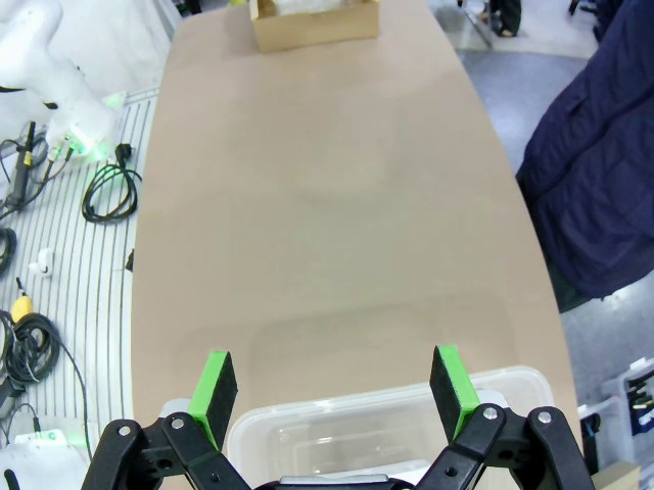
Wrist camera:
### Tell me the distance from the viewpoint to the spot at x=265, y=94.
approx. 620 millimeters

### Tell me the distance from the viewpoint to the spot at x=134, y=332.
approx. 476 millimeters

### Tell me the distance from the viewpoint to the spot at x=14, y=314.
approx. 609 millimeters

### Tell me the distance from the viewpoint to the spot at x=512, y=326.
approx. 442 millimeters

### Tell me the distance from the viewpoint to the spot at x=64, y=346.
approx. 579 millimeters

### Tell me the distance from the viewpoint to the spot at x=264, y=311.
approx. 475 millimeters

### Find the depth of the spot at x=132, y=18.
approx. 1394 millimeters

